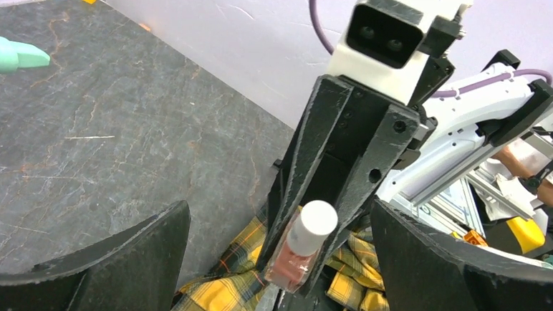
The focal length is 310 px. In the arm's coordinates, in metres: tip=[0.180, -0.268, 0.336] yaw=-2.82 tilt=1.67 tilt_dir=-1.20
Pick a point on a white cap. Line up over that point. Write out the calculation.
White cap: pixel (314, 225)
Spot straight below the gripper: below the image
Gap right in the image ≈ 0.007 m
Gap up in the image ≈ -0.019 m (measured in the arm's xy plane; from this camera angle, the point appears above the landing spot)
Image right, in the arm's axes = (cos(yaw), sin(yaw)) = (cos(-2.82), sin(-2.82)) = (-0.949, -0.316)
Image up, in the arm's axes = (-sin(yaw), cos(yaw)) = (0.316, -0.949)
Move = gap right · image right + gap up · image up = 0.007 · (-0.949, -0.316) + (-0.019) · (0.316, -0.949) = (-0.013, 0.016) m
New position = tip + move = (0.180, -0.268) + (-0.013, 0.016) = (0.167, -0.252) m
Length of the move = √((-0.013)² + 0.016²) = 0.021 m
Lined up to begin with (within 0.02 m)? 0.021 ≥ 0.02, so no
